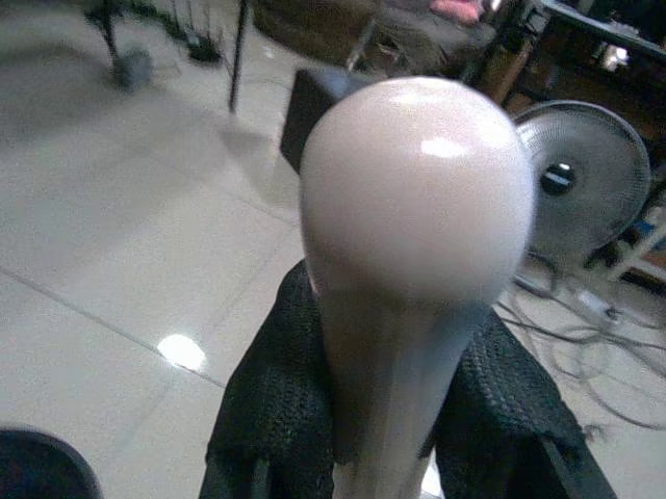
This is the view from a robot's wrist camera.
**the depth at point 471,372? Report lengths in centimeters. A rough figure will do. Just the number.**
6

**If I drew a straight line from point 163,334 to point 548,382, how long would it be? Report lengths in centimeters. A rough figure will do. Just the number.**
85

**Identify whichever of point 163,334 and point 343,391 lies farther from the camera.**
point 163,334

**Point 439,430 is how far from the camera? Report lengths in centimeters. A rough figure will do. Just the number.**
7

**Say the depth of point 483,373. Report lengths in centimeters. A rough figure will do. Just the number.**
6

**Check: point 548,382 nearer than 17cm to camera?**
Yes

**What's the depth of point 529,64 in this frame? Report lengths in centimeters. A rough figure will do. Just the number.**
116

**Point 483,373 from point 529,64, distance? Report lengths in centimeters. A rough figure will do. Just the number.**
132

